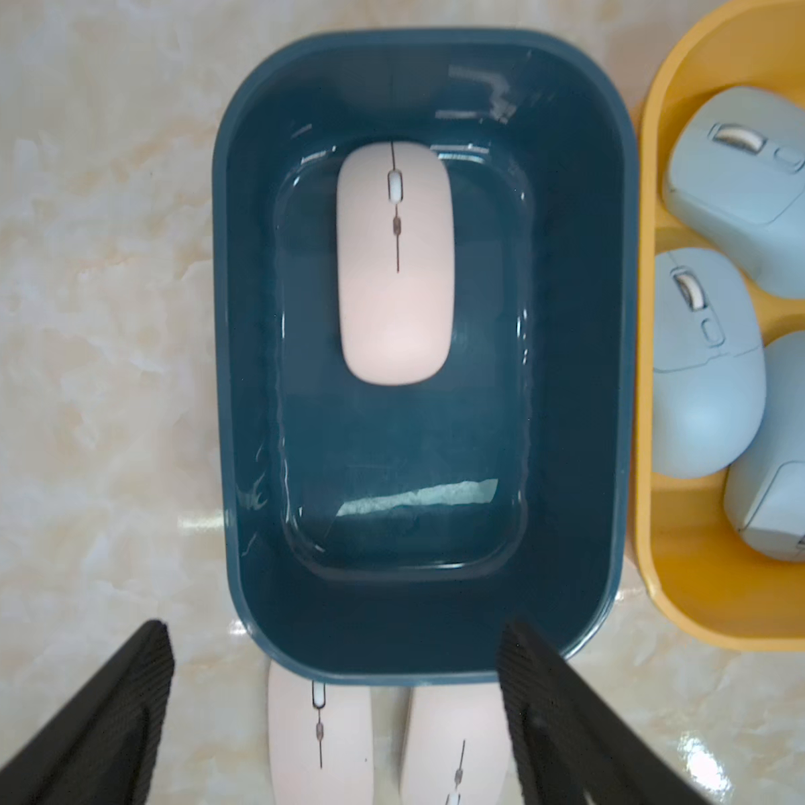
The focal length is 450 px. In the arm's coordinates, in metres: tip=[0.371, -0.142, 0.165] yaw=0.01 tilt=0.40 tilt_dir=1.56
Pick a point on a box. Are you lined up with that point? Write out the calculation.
Box: pixel (398, 463)
Going straight down, the gripper lands at: (337, 472)
Offset right in the image ≈ 0.033 m
Offset up in the image ≈ 0.004 m
Image right, in the arm's axes = (cos(yaw), sin(yaw)) = (cos(0.01), sin(0.01)) = (1.000, 0.010)
Image up, in the arm's axes = (-sin(yaw), cos(yaw)) = (-0.010, 1.000)
Move = offset right · image right + offset up · image up = 0.033 · (1.000, 0.010) + 0.004 · (-0.010, 1.000) = (0.033, 0.004) m
Target = tip + move = (0.371, -0.142) + (0.033, 0.004) = (0.404, -0.138) m
Length of the move = √(0.033² + 0.004²) = 0.033 m
Lined up (within 0.02 m)? 0.033 ≥ 0.02, so no
